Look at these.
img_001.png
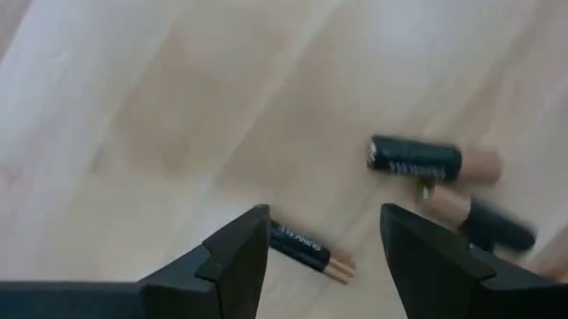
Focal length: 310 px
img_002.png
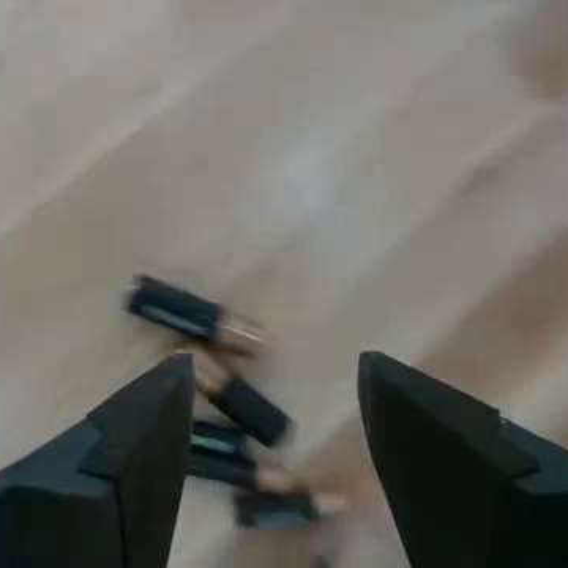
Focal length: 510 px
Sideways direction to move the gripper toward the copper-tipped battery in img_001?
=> Right.
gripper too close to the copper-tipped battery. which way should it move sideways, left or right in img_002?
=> Right.
